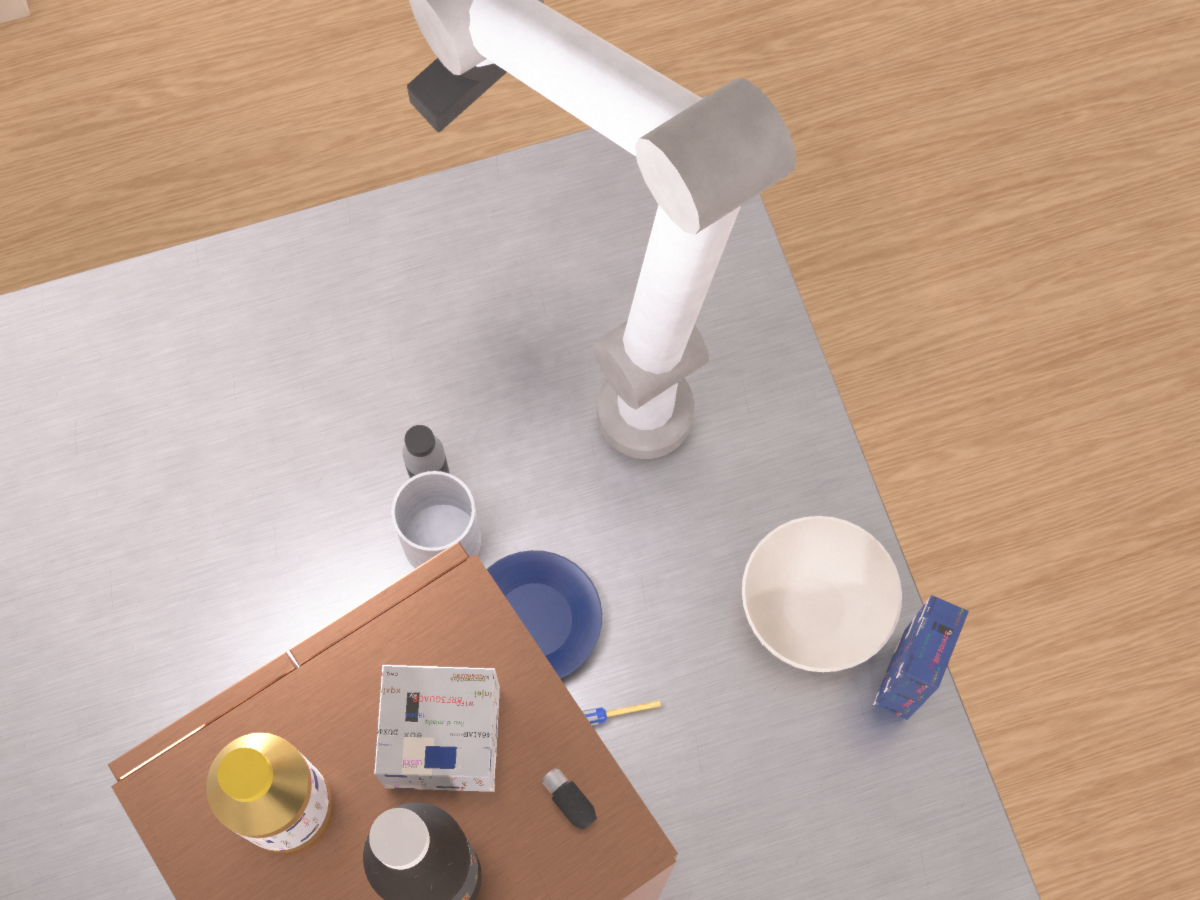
what is distance of the box at pixel (x=921, y=657) to the camera
1) 5.2 feet 2) 1.2 feet 3) 2.5 feet
1
Quick one: the bottle at pixel (x=268, y=793) or the bowl at pixel (x=821, y=594), which is farther out from the camera?
1) the bottle 2) the bowl
2
Determine whether the spot at (x=403, y=601) or the spot at (x=530, y=249) is closer to the camera.
1) the spot at (x=403, y=601) 2) the spot at (x=530, y=249)
1
For this image, determine the depth of the spot at (x=202, y=749).
1) 3.7 feet 2) 0.7 feet 3) 1.3 feet 4) 2.2 feet
1
Is the spot at (x=406, y=603) in front of the spot at (x=46, y=182), as seen from the camera?
1) No 2) Yes
2
Is the spot at (x=1154, y=54) nearer than 5 feet to the camera or not?
1) Yes 2) No
2
I need to know: is the spot at (x=920, y=564) over 20 feet from the camera?
1) Yes 2) No
2
what is distance between the spot at (x=46, y=182) and the box at pixel (x=921, y=657)
1) 3.2 feet 2) 6.5 feet 3) 0.8 feet 4) 1.6 feet
2
